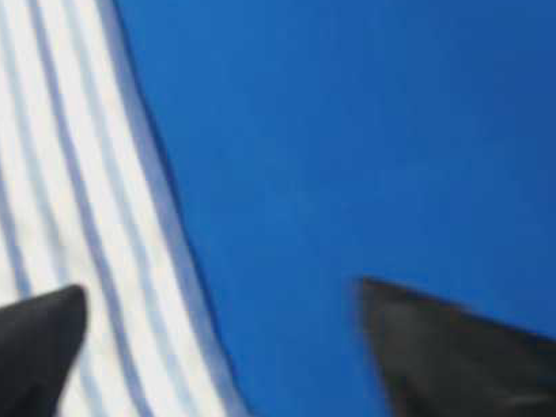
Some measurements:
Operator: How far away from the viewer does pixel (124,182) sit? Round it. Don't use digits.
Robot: Thirty-two centimetres
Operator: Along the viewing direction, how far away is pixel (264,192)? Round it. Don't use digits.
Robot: Thirty-two centimetres
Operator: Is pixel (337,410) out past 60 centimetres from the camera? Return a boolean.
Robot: False
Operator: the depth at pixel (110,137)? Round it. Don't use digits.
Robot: Thirty-three centimetres
